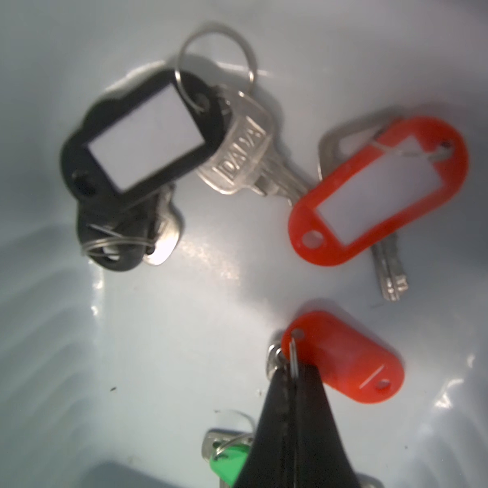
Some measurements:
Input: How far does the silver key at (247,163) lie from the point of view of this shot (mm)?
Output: It's 73 millimeters away.
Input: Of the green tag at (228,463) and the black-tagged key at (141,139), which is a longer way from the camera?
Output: It would be the green tag.
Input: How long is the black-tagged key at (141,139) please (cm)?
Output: I'd guess 4.3 centimeters.
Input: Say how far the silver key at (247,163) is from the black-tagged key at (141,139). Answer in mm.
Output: It's about 26 millimeters.
